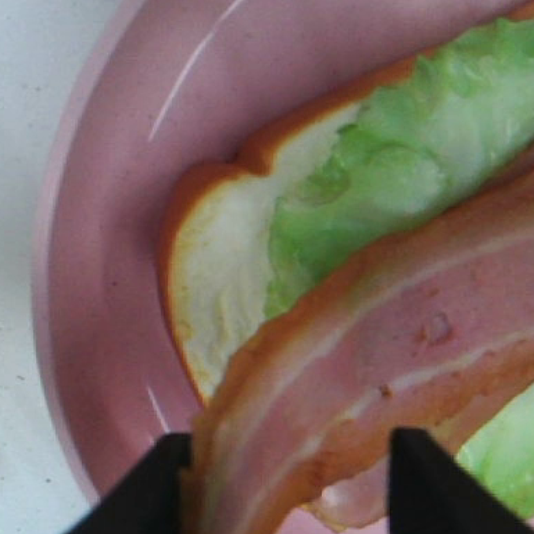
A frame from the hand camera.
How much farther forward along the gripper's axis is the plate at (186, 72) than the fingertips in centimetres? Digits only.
5.4

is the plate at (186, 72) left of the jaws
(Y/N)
Y.

